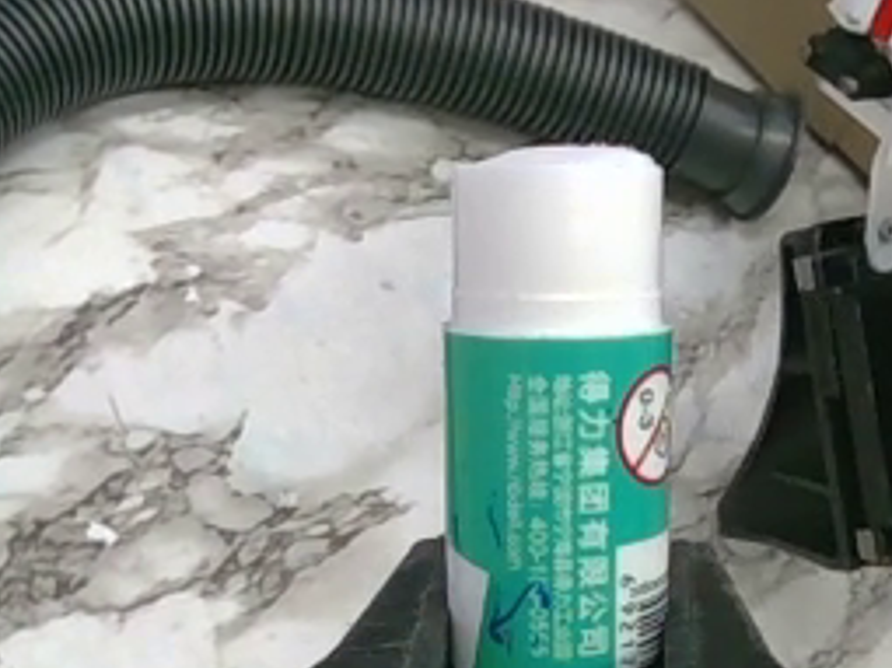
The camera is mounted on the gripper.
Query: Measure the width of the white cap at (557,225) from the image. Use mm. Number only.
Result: 17
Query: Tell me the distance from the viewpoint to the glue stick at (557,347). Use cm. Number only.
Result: 10.9
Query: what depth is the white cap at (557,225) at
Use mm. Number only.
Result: 109
